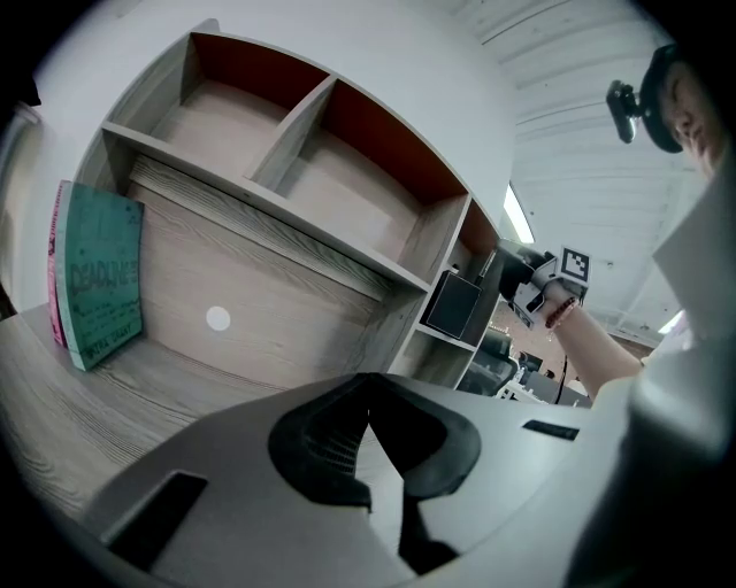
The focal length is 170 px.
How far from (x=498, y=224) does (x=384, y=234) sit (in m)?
0.520

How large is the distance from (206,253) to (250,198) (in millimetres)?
153

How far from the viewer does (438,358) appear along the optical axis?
477mm

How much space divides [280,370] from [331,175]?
42.2cm

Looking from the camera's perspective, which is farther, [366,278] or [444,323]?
[366,278]

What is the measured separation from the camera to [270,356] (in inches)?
12.75

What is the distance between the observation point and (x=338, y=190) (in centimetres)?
31.6

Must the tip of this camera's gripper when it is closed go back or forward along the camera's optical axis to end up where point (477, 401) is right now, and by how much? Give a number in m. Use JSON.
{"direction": "back", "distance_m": 0.046}

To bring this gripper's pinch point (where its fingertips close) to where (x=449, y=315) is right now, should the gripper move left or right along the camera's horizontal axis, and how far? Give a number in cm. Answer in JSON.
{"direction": "right", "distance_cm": 15.5}

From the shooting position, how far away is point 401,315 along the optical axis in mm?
317

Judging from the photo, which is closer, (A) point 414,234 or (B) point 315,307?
(B) point 315,307

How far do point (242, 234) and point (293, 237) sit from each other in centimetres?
9.3

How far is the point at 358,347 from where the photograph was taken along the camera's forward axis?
38.9 centimetres

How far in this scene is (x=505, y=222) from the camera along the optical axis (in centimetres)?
194.1

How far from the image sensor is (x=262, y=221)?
0.262 m

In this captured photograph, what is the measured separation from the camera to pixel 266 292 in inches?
11.82

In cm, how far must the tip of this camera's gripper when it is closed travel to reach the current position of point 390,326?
22.5

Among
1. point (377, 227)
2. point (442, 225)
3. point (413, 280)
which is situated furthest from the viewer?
point (377, 227)

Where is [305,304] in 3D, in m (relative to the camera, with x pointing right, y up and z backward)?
(-0.122, -0.029, -0.334)

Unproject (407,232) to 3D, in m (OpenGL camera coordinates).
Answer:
(0.098, 0.139, -0.399)

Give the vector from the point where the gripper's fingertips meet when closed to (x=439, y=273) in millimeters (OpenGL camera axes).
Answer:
(118, 82, -176)

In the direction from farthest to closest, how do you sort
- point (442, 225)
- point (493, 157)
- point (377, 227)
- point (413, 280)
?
point (493, 157)
point (377, 227)
point (442, 225)
point (413, 280)

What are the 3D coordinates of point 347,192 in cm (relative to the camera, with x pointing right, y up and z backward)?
(-3.8, 19.9, -32.5)

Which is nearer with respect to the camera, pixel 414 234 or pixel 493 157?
pixel 414 234

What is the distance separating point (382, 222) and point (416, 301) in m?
0.192

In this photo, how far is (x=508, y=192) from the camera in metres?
1.276

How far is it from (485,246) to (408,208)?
0.248 metres
